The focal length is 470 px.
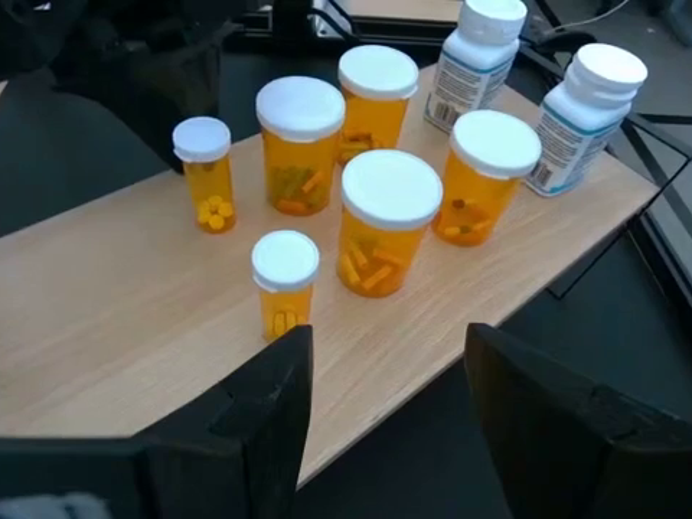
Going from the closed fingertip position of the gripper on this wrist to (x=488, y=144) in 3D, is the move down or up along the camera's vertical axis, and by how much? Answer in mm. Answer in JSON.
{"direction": "up", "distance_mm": 75}

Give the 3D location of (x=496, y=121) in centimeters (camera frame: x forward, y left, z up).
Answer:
(24.1, -7.7, 7.1)

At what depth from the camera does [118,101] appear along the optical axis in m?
0.24

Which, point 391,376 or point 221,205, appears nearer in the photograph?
point 391,376

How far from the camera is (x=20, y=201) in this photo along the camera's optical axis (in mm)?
446

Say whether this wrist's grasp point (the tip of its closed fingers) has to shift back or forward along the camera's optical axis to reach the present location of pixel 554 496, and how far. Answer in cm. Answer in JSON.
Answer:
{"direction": "back", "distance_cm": 3.9}

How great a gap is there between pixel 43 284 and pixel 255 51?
50.3 centimetres

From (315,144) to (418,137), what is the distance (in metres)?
0.12

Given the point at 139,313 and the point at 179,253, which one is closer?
the point at 139,313

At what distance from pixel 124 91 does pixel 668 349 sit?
470 millimetres

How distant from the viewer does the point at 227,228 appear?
266mm

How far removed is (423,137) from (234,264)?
0.17m

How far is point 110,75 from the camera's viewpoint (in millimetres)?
227

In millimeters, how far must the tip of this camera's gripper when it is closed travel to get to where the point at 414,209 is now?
102

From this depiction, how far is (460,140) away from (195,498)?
0.709 ft

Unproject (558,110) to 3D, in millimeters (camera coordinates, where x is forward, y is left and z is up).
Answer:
(270, -123, 86)

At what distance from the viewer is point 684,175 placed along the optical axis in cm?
188.1

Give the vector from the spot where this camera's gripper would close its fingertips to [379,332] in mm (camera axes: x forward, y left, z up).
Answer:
(128, -7, -18)

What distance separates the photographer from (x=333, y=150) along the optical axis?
25.0cm

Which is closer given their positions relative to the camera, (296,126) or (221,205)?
(296,126)

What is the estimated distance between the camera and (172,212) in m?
0.27

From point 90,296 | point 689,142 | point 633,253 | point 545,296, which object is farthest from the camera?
point 689,142

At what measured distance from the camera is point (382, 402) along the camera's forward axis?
21.5 centimetres

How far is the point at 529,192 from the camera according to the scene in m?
0.31

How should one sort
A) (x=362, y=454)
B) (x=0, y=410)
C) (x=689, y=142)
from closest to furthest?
(x=0, y=410) → (x=362, y=454) → (x=689, y=142)

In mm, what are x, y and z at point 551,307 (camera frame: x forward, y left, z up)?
(433, -190, -45)

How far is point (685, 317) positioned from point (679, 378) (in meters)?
0.06
